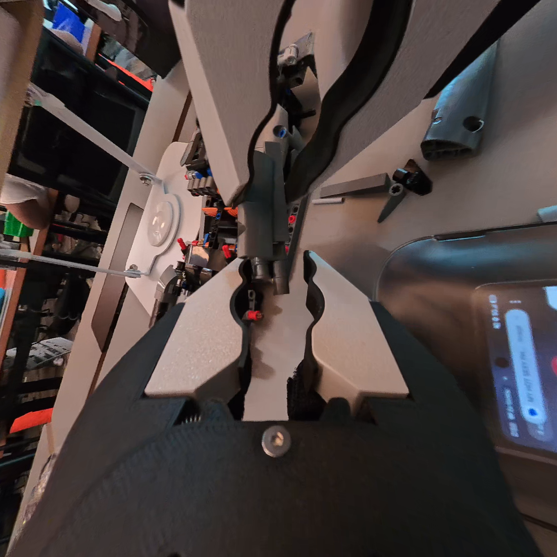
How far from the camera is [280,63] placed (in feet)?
0.543

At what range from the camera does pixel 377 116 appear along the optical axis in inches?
2.85

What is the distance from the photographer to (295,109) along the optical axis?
0.191 metres

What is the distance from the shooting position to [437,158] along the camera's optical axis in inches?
5.15

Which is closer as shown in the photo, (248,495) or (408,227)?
(248,495)

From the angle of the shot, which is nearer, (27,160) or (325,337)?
(325,337)

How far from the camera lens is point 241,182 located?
0.272ft

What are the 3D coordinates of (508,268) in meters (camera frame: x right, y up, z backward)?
(0.096, 0.004, -0.097)

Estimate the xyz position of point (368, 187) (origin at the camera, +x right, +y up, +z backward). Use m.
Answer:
(0.057, 0.057, -0.147)

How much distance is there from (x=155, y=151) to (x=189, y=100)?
0.329ft

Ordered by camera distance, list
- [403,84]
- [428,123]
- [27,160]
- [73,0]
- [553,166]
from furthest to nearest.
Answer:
[27,160], [73,0], [428,123], [553,166], [403,84]

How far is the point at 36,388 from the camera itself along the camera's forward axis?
1.765 m

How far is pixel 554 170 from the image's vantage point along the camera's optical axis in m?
0.104

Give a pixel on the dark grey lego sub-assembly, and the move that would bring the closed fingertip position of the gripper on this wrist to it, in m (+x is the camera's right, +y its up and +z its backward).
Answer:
(263, 217), offset (-0.006, 0.011, 0.051)

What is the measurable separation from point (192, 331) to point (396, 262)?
10.5 centimetres

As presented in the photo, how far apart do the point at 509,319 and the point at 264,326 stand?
14.6cm

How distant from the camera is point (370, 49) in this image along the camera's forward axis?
0.064m

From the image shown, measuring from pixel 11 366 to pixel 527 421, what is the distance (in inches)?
91.59
